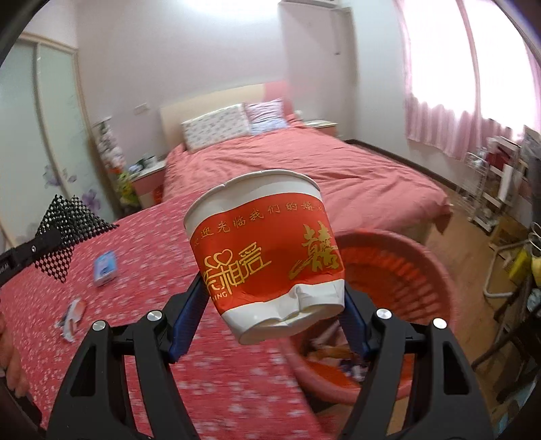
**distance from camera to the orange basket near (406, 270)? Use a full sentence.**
The camera depth at the orange basket near (406, 270) is 11.8 in.

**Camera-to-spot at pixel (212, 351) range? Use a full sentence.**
The spot at pixel (212, 351) appears at a camera distance of 7.6 in.

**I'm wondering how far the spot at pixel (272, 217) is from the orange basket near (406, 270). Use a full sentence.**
From the orange basket near (406, 270) to the spot at pixel (272, 217) it is 12.8 in.

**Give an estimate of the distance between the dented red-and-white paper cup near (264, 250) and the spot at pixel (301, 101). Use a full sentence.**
The actual distance between the dented red-and-white paper cup near (264, 250) and the spot at pixel (301, 101) is close to 105.5 in.

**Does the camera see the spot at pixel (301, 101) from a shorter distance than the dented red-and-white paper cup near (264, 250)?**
no

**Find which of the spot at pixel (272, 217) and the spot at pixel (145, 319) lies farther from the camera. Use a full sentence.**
Measured from the camera, the farther of the spot at pixel (272, 217) and the spot at pixel (145, 319) is the spot at pixel (272, 217).

